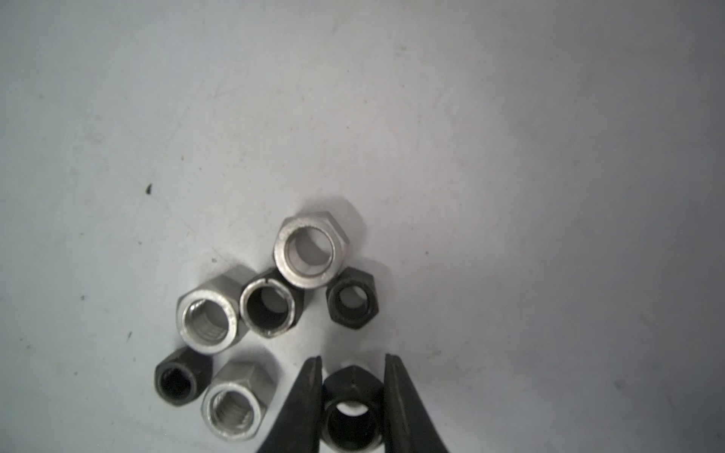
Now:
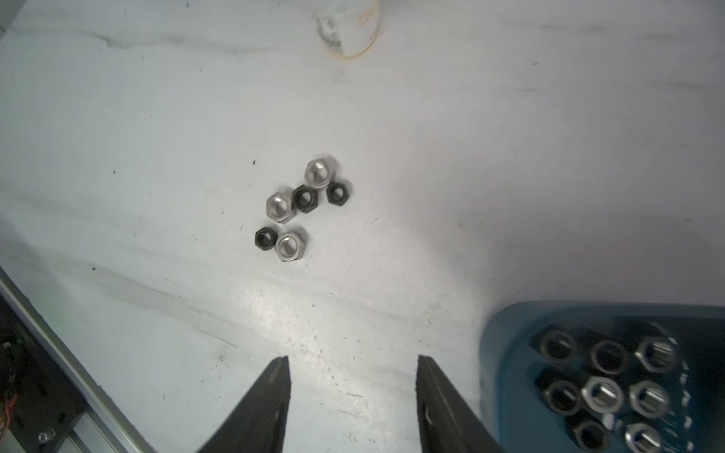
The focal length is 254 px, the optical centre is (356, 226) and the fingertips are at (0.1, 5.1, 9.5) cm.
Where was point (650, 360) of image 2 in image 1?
out of view
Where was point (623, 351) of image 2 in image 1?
out of view
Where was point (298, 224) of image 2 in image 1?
[262, 347]
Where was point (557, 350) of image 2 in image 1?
out of view
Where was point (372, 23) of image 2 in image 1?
out of view
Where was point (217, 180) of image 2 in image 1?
[66, 225]
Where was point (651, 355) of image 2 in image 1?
out of view
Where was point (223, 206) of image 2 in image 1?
[82, 283]
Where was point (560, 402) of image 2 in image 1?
out of view
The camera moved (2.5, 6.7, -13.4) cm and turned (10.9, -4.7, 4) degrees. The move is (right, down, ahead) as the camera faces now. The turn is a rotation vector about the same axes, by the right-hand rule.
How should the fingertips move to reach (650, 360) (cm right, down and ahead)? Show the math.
Same point in image 1: out of view, so can't triangulate
Depth ~ 17.5 cm
Right of the camera ~ 20.3 cm
Down from the camera ~ 8.6 cm
From the fingertips = (right, down, depth) - fingertips = (20.3, 8.6, 17.5) - (0.1, 5.1, 9.5) = (20.2, 3.5, 8.0) cm
Between the fingers? no
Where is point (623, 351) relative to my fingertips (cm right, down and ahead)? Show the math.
Same point in image 1: out of view, so can't triangulate
Depth ~ 17.4 cm
Right of the camera ~ 18.3 cm
Down from the camera ~ 8.0 cm
From the fingertips = (right, down, depth) - fingertips = (18.3, 8.0, 17.4) - (0.1, 5.1, 9.5) = (18.2, 2.9, 7.9) cm
Between the fingers? no
